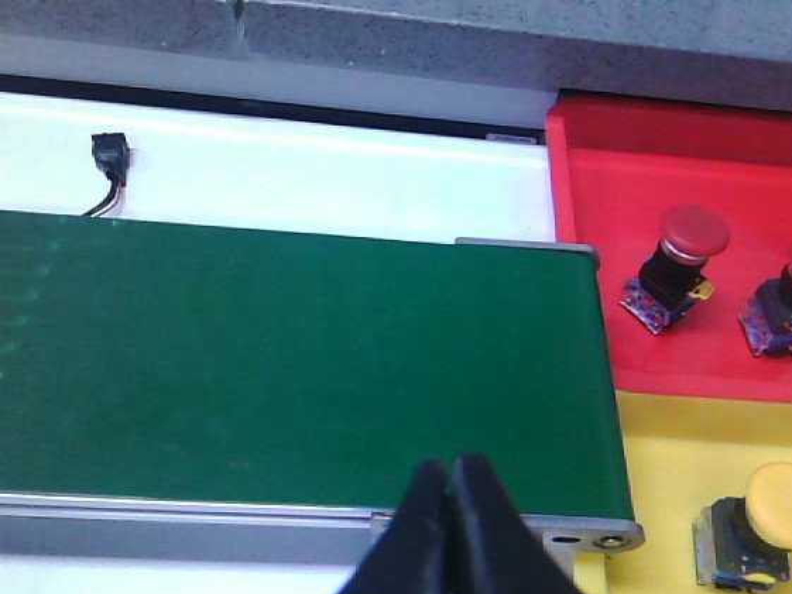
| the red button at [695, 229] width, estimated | 36 mm |
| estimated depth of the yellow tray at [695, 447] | 383 mm |
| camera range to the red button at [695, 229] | 378 mm |
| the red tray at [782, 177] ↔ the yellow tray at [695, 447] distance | 255 mm |
